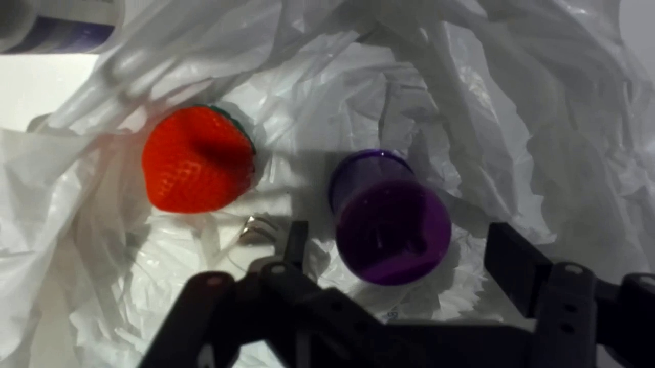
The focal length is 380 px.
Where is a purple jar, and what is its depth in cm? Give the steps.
Pixel: (393, 234)
Endpoints: (334, 226), (445, 206)
Size in the image = √((445 − 334)² + (226 − 206)²) = 113 px
True size ≈ 4.2 cm
Depth = focal length × true size ÷ size in the image = 380 × 4.2 ÷ 113 = 14.1 cm
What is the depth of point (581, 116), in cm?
17.9
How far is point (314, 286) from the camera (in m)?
0.105
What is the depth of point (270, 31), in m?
0.145
